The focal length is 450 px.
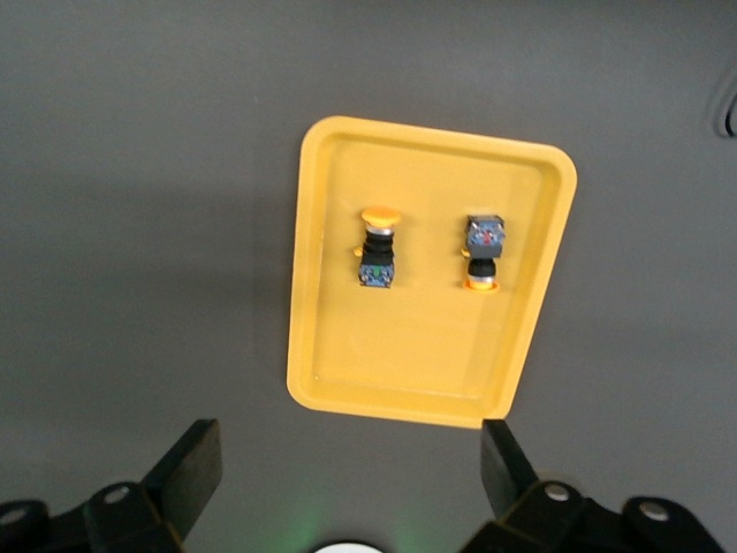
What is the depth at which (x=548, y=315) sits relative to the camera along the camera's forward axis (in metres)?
0.510

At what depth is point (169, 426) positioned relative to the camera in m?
0.585

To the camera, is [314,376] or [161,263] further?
[314,376]

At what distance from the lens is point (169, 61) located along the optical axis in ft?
1.382

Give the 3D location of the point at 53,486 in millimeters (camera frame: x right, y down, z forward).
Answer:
(-455, 298, 631)

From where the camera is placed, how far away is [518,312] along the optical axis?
49.2cm

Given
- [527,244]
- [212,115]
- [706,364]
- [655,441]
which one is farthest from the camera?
[655,441]

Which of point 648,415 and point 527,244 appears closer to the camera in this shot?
point 527,244

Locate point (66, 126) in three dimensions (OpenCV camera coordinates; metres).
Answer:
(-0.309, -0.154, 0.446)

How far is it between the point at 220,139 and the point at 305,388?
0.294 m

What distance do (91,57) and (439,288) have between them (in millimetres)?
417

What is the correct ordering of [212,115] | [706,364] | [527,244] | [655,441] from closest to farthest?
[212,115] → [527,244] → [706,364] → [655,441]

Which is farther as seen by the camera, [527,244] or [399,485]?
[399,485]

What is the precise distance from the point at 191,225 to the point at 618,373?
52.7cm

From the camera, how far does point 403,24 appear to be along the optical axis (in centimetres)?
40.4

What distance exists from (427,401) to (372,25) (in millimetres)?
413

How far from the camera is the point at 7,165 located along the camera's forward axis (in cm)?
46.2

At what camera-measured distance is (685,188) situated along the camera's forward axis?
45.2 cm

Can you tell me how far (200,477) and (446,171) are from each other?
0.381 meters

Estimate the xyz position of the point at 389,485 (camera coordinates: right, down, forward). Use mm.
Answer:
(25, 286, 613)

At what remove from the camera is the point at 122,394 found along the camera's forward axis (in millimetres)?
567

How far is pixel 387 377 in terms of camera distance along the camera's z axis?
546 mm

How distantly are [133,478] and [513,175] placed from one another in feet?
2.096
